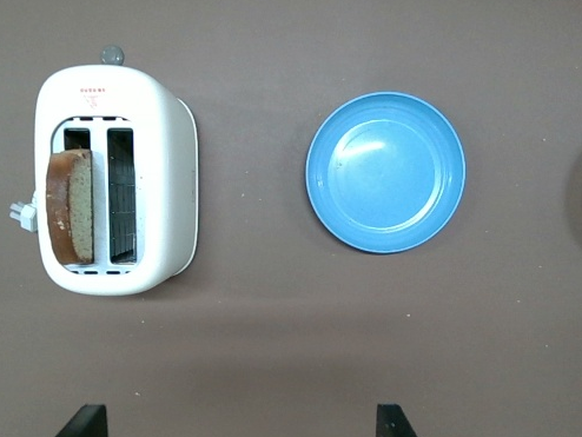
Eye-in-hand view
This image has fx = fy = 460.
Which side of the image centre has room free of the toaster, right or left? Answer: right
Should an alarm that triggers when the toaster is left of the gripper in the camera view stay silent? Answer: no
